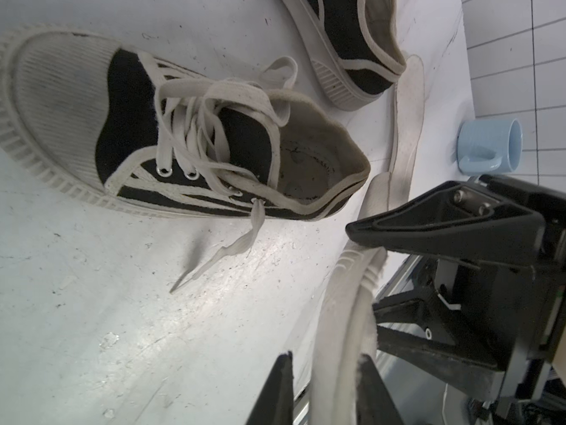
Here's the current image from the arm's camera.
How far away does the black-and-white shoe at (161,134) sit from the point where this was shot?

6.5 in

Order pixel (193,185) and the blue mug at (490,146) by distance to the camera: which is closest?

Pixel (193,185)

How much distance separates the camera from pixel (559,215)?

4.6 in

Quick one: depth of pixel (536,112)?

19.6 in

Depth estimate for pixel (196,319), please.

9.8 in

